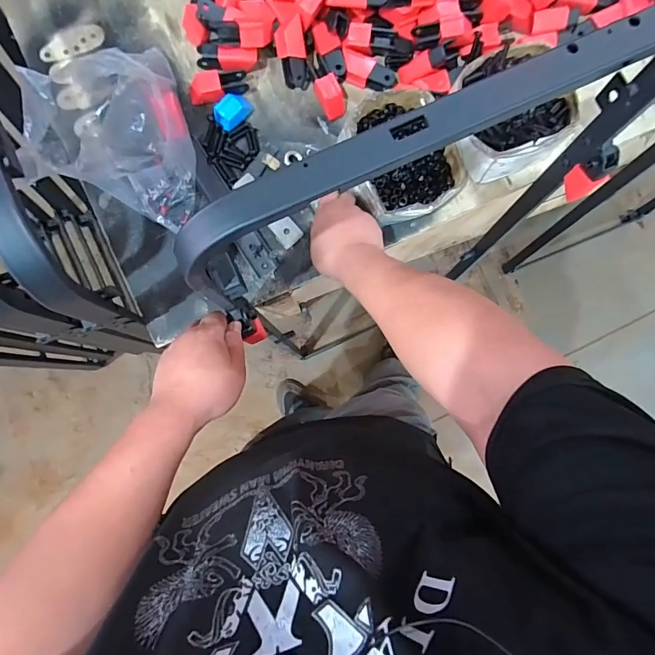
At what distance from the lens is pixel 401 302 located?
0.386 m

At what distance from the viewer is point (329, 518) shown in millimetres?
295

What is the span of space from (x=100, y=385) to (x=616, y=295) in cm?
190.3

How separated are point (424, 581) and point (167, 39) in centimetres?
75.0

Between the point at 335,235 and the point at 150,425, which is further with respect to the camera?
the point at 335,235

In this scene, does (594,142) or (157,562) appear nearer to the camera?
(157,562)

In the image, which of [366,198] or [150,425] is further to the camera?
[366,198]

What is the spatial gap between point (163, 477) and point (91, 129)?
1.704 ft

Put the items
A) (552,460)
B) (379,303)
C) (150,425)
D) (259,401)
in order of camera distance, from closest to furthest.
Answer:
(552,460)
(150,425)
(379,303)
(259,401)

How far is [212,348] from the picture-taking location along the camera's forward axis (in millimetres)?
410

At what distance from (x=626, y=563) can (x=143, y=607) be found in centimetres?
28.2

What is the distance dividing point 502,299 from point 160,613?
1.429 meters

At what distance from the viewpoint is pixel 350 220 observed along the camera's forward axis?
0.527 metres

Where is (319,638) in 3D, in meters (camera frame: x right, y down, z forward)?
(-0.004, 0.171, 0.224)

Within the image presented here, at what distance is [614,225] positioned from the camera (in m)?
1.546

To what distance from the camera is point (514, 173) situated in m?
0.645

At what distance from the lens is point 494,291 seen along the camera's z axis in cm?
145.3

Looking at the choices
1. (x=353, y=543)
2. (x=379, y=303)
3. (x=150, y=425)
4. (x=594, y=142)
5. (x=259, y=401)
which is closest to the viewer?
(x=353, y=543)

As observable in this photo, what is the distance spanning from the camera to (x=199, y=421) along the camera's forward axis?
388 millimetres

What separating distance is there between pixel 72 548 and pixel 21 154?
506 mm

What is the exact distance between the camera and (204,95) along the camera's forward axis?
58.6 centimetres

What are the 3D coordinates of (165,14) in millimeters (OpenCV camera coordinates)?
(-242, -467, 610)

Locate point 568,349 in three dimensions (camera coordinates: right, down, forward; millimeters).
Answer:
(979, 91, 1657)
